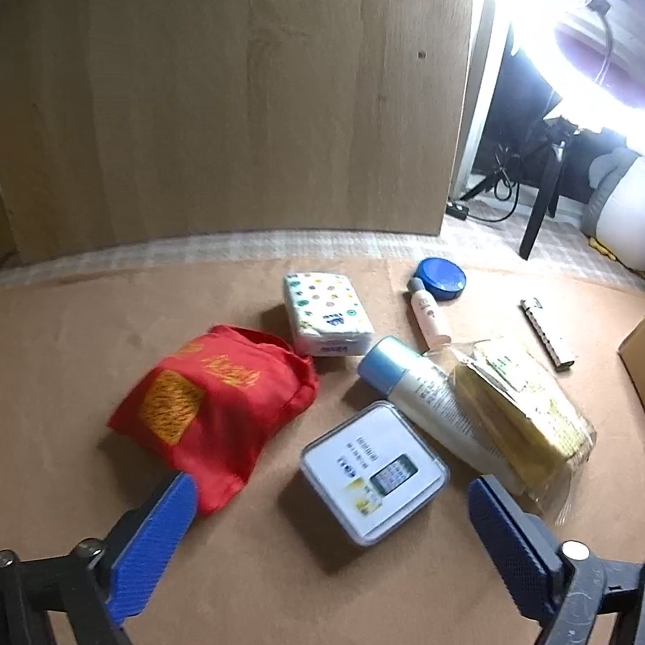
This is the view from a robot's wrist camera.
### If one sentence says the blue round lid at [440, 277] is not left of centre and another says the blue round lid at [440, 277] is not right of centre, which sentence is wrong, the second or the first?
The second.

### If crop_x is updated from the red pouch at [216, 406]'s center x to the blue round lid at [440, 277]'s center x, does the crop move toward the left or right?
Right.

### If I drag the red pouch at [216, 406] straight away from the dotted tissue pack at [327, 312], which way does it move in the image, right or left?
Left.

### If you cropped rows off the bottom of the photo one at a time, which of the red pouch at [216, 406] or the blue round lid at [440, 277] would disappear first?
The red pouch.

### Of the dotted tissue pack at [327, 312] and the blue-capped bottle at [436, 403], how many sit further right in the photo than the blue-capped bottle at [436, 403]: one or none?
None.

